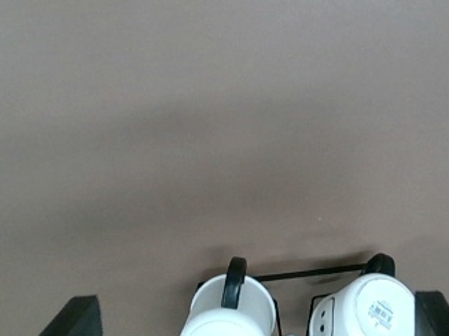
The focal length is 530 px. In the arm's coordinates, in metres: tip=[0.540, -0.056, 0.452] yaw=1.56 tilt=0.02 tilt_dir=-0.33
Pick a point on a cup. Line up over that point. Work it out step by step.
Cup: at (231, 320)
Spot straight below the gripper: (284, 106)
Gap right in the picture ≈ -0.051 m
Gap up in the picture ≈ -0.184 m
Picture right, in the arm's axes = (cos(yaw), sin(yaw)) = (cos(1.56), sin(1.56)) = (0.011, 1.000)
Picture up, in the arm's axes = (-sin(yaw), cos(yaw)) = (-1.000, 0.011)
Move = gap right * picture right + gap up * picture up = -0.051 * (0.011, 1.000) + (-0.184) * (-1.000, 0.011) = (0.183, -0.053) m
Target = tip + move = (0.540, -0.056) + (0.183, -0.053) = (0.723, -0.109) m
Distance to move = sqrt(0.183^2 + (-0.053)^2) = 0.191 m
Lined up before moving (within 0.02 m)? 0.191 >= 0.02, so no
